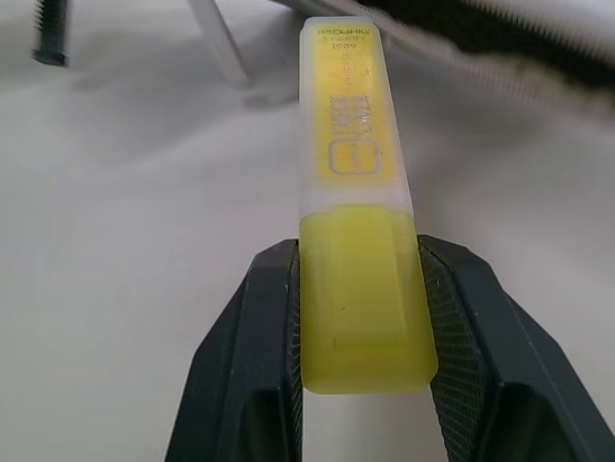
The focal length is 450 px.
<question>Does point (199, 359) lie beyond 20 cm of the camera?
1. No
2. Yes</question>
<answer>1.</answer>
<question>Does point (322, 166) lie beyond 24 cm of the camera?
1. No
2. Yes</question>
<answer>1.</answer>
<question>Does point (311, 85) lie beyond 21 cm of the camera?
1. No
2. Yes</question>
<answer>1.</answer>
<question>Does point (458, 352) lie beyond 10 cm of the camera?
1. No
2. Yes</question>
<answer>1.</answer>
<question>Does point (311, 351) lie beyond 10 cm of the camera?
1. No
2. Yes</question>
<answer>1.</answer>
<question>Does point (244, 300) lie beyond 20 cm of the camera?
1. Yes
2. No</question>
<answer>2.</answer>
